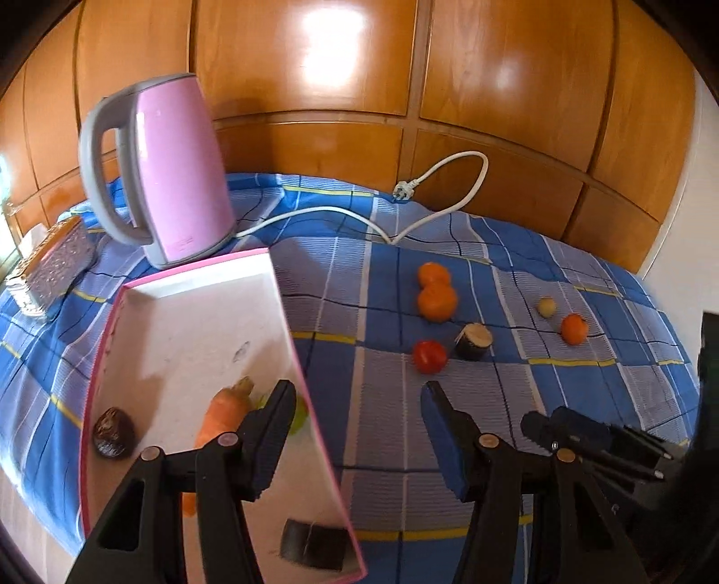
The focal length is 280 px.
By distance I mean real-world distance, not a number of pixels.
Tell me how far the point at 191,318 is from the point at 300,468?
0.180 metres

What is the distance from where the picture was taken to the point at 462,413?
0.091 meters

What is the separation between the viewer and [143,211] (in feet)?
0.745

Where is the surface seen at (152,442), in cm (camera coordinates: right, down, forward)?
(-15.6, 9.9, 15.0)

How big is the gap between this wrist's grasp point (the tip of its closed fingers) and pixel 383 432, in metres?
0.077

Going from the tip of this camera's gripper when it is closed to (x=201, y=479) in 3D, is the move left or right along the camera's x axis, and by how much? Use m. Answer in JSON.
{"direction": "left", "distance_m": 0.041}

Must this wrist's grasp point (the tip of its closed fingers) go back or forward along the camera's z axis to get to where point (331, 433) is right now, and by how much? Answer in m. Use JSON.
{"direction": "forward", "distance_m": 0.050}

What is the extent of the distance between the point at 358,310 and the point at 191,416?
181mm

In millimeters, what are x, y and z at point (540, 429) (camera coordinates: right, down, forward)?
(116, 73, 134)

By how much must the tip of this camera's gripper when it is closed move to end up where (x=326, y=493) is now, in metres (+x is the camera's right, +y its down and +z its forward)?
(-0.019, 0.080, 0.017)

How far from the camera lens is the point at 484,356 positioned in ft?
0.811

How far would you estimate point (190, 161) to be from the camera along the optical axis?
0.232 metres

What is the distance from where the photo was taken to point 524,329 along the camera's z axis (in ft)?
0.912

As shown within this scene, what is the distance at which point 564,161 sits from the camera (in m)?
0.356

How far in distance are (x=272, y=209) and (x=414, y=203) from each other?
237 millimetres

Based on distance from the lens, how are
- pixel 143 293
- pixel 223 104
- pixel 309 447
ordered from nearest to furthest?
1. pixel 309 447
2. pixel 143 293
3. pixel 223 104

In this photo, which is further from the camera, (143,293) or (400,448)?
(143,293)

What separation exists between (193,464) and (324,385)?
145 millimetres

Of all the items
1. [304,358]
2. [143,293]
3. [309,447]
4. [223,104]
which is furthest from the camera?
[223,104]

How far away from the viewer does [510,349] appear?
10.09 inches

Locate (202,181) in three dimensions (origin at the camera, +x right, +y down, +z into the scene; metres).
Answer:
(-0.179, -0.154, 0.258)

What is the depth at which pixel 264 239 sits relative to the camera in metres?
0.348

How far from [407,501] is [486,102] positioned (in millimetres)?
527

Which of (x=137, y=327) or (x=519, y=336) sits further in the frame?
(x=519, y=336)

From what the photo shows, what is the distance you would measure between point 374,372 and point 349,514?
11.5cm

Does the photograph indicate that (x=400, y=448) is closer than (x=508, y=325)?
Yes

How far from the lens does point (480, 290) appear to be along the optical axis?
1.029 feet
